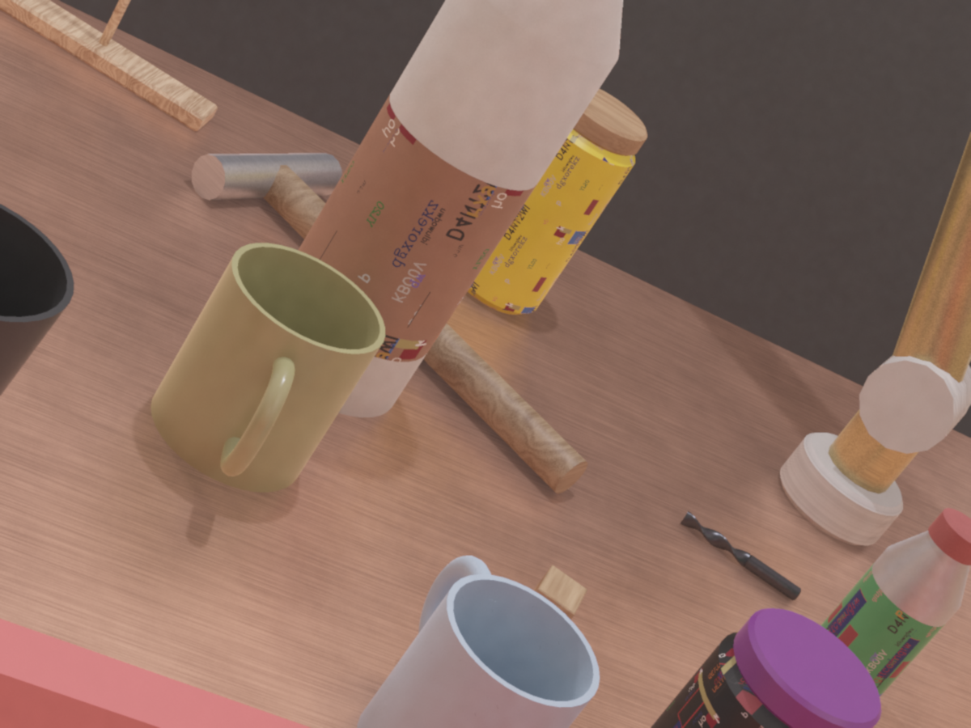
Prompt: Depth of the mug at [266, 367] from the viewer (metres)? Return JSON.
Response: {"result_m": 0.808}

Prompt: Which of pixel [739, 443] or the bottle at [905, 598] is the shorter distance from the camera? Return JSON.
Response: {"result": "bottle at [905, 598]"}

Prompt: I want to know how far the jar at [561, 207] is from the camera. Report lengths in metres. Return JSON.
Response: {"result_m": 1.105}

